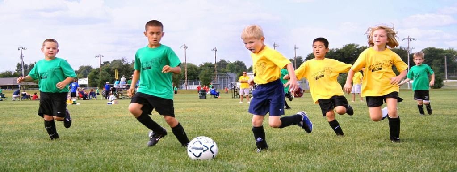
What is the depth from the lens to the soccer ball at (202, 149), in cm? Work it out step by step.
Edges: (186, 149), (218, 149)
Actual size parallel to the image plane ≈ 37.8 cm
Size in pixels = 218 - 186 = 32 px
Focal length ≈ 400 px
Distance from the camera = focal length · actual size / size in pixels = 400 · 37.8 / 32 = 472.5 cm
